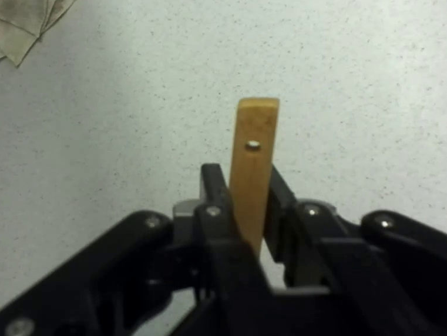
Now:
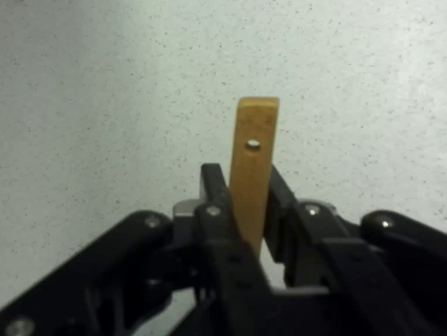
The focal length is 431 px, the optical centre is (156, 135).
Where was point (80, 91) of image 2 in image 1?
[87, 153]
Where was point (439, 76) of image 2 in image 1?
[438, 100]
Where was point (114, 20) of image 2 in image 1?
[111, 79]
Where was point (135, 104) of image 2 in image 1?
[144, 160]
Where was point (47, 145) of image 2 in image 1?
[61, 210]
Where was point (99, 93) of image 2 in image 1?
[106, 153]
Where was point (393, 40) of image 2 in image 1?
[387, 69]
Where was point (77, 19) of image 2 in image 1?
[74, 81]
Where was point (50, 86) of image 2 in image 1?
[57, 151]
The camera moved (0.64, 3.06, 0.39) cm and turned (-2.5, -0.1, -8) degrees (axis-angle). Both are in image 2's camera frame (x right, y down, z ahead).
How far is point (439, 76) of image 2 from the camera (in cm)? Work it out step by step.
In image 1: (438, 100)
Lens distortion: small
With the camera's turn undone = (438, 100) rotated by (2.5, 0.1, 8) degrees = (443, 121)
Shift in y = 121 - 76 = 45 px
Pixels from centre = 121 - 135 = -14 px
Depth = (focal length × move down - pixels from centre × move ahead) / shift = (431 × 3.06 - (-14) × 0.39) / 45 = (1318.86 - (-5.46)) / 45 = 1324.32 / 45 = 29.4 cm
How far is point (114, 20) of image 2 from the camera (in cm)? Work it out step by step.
In image 1: (111, 79)
Lens distortion: small
With the camera's turn undone = (111, 79) rotated by (2.5, 0.1, 8) degrees = (121, 54)
Shift in y = 54 - 20 = 34 px
Pixels from centre = 54 - 135 = -81 px
Depth = (focal length × move down - pixels from centre × move ahead) / shift = (431 × 3.06 - (-81) × 0.39) / 34 = (1318.86 - (-31.59)) / 34 = 1350.45 / 34 = 39.7 cm
